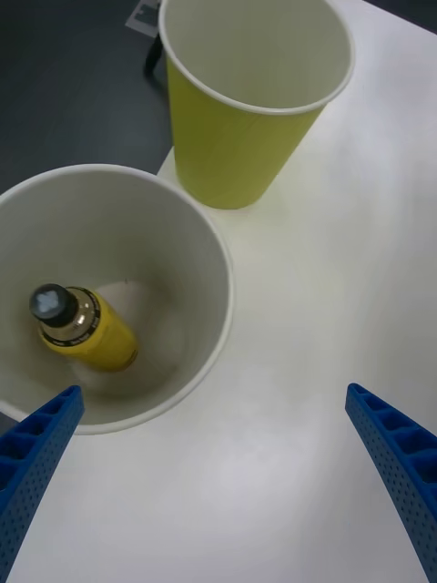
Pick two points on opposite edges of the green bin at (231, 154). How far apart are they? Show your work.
Physical size ≈ 17.9 cm
Edges: (169, 104), (327, 104)
Size in pixels = 327 − 169 = 158 px
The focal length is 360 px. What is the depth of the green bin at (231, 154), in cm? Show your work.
Depth = focal length × physical size ÷ size in pixels = 360 × 17.9 ÷ 158 = 40.8 cm
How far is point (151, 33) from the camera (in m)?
1.60
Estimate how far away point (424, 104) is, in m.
0.70
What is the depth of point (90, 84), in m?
1.48
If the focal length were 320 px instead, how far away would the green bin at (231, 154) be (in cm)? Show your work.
Depth = focal length × physical size ÷ size in pixels = 320 × 17.9 ÷ 158 = 36.3 cm
